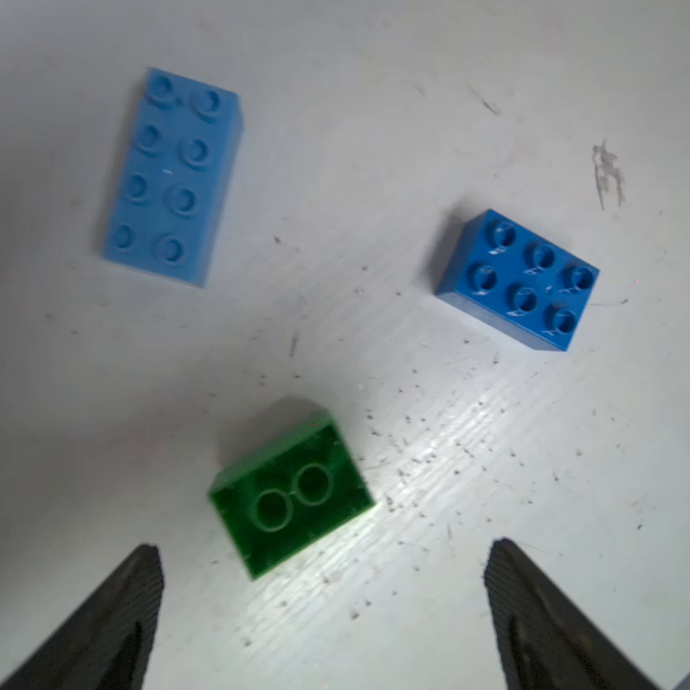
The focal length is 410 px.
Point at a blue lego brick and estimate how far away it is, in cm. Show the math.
Location: (189, 119)
Edges: (152, 273), (198, 82)
Span in pixels = √((198 - 152)² + (273 - 82)²) = 196 px
Real span ≈ 6.3 cm
Distance from the camera = focal length × real span / span in pixels = 410 × 6.3 / 196 = 13.2 cm
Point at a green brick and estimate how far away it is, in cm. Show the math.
Location: (293, 489)
Edges: (228, 531), (350, 456)
Span in pixels = √((350 - 228)² + (531 - 456)²) = 143 px
Real span ≈ 4.7 cm
Distance from the camera = focal length × real span / span in pixels = 410 × 4.7 / 143 = 13.5 cm
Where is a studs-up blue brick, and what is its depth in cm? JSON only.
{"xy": [515, 280], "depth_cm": 14.8}
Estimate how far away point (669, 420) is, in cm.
17.2
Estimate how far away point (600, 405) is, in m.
0.170
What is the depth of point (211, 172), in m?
0.141
